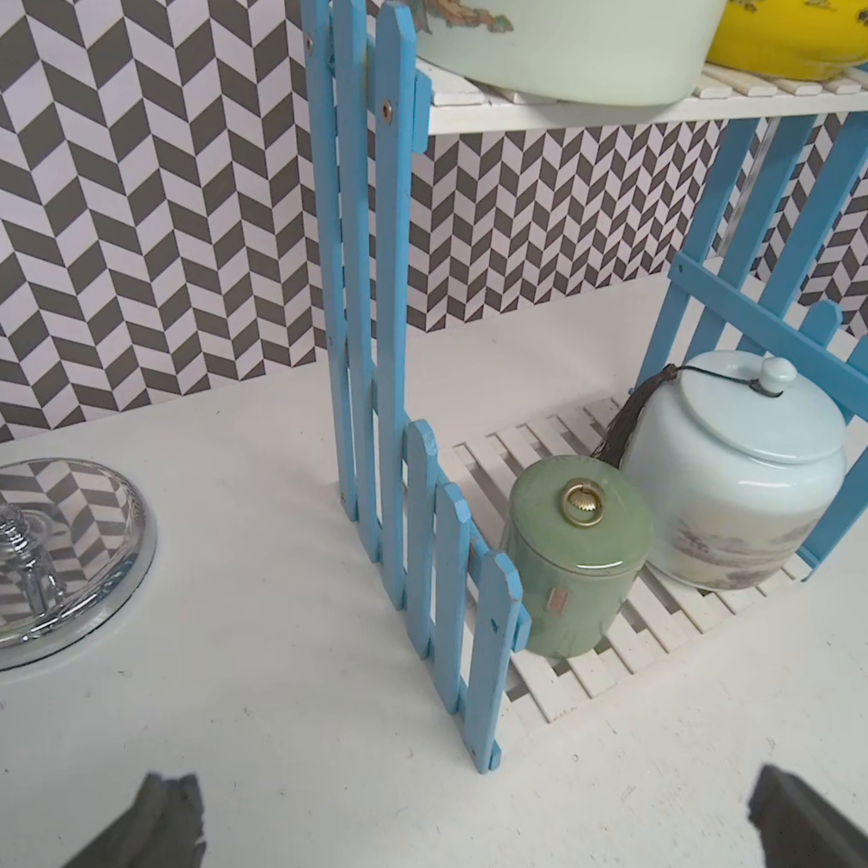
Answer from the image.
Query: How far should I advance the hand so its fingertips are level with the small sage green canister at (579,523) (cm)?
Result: Around 20.3cm.
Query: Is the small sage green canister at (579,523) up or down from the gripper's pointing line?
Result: Down.
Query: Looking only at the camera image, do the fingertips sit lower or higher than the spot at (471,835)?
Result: Higher.
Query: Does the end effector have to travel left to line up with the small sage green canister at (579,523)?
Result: No.
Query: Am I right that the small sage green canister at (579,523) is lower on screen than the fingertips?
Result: No.
